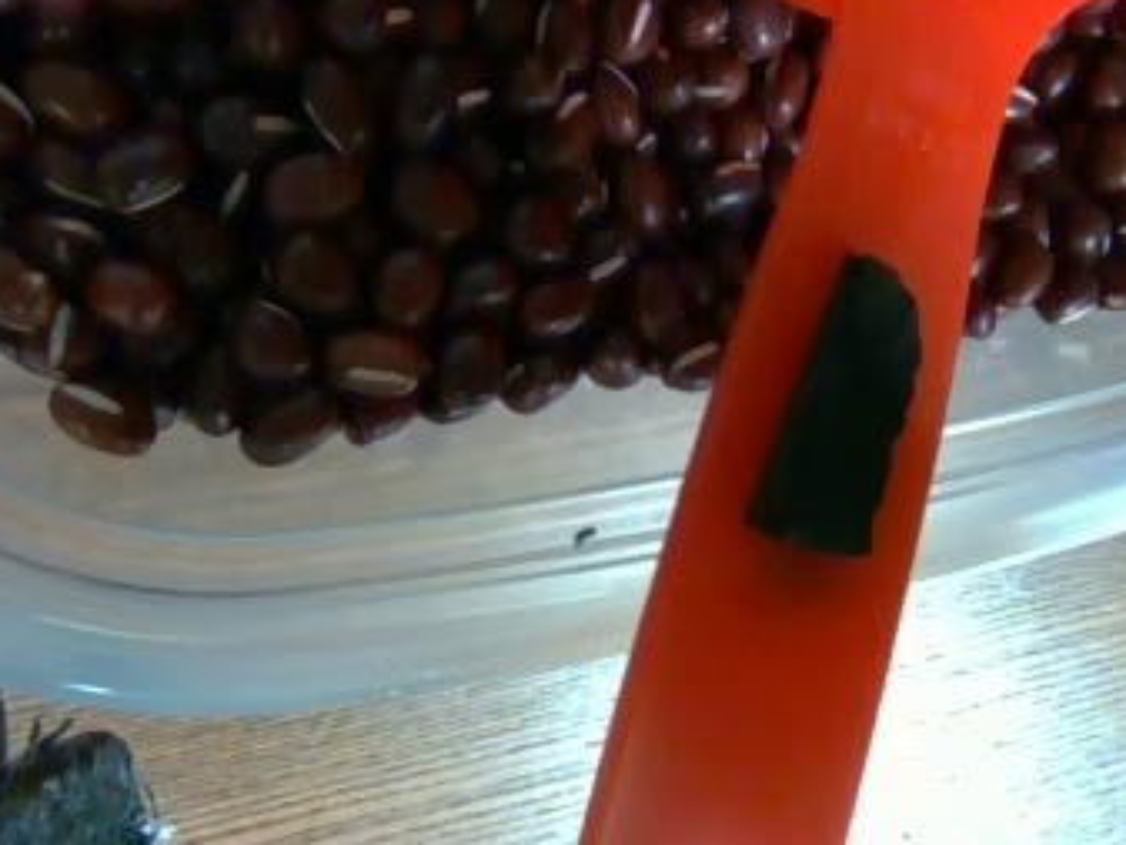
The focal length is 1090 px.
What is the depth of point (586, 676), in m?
0.168
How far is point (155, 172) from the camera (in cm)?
8.2
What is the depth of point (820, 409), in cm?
6.8
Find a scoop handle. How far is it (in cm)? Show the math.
Position in the image: (763, 649)
Edge pixels: (689, 466), (916, 526)
Apparent size = sqrt((916 - 689)^2 + (526 - 466)^2) = 235 px
True size ≈ 1.6 cm
Distance = focal length * true size / apparent size = 1090 * 1.6 / 235 = 7.4 cm
